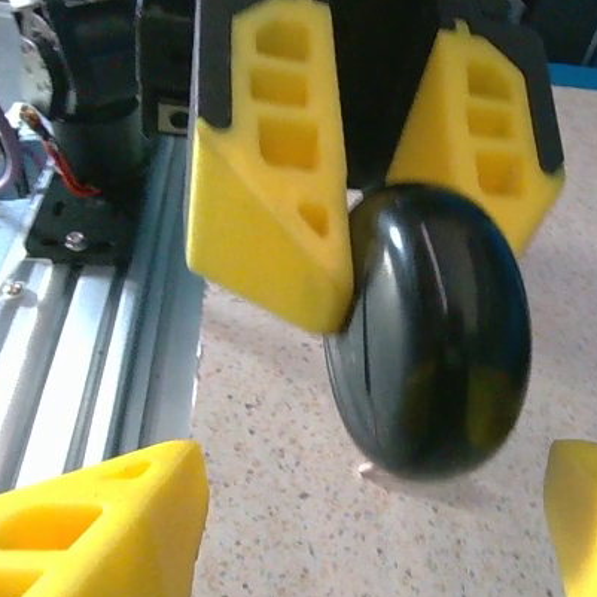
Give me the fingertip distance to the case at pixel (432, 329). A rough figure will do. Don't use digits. three centimetres
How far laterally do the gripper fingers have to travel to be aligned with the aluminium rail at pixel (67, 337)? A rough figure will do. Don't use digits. nineteen centimetres left
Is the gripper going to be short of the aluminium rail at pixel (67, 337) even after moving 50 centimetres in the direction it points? no
